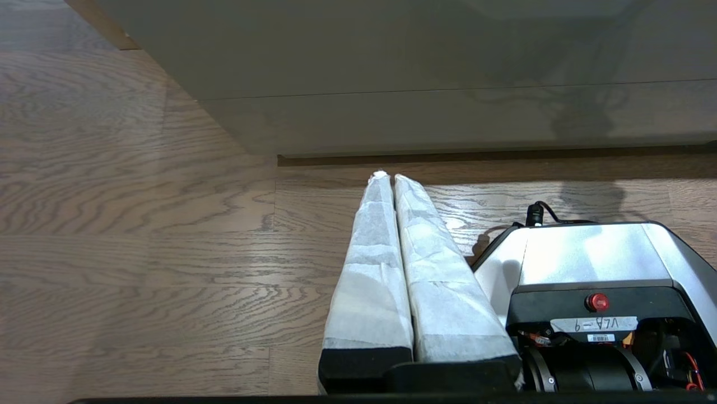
- Estimate depth: the spot at pixel (289, 218).
Options: 88.5 cm | 24.8 cm | 57.9 cm | 37.9 cm
- 88.5 cm
- Tell me the depth offset from the spot at pixel (522, 267) to the spot at pixel (227, 270).
Options: 27.7 cm | 48.2 cm
- 27.7 cm
- Check if the spot at pixel (691, 359) is closer to camera than the spot at pixel (248, 47).
Options: Yes | No
- No
- Is the spot at pixel (77, 322) at a shallower depth than the spot at pixel (91, 35)?
Options: No | Yes
- Yes
- How far apart, point to point, are the spot at pixel (77, 322) and the spot at pixel (227, 270)?
Options: 66.5 cm | 206.2 cm | 37.7 cm | 117.1 cm
- 37.7 cm
- How far would I have to move to get from the spot at pixel (522, 267) to the spot at pixel (691, 359) in a straight line?
Options: 14.7 cm | 28.7 cm
- 28.7 cm
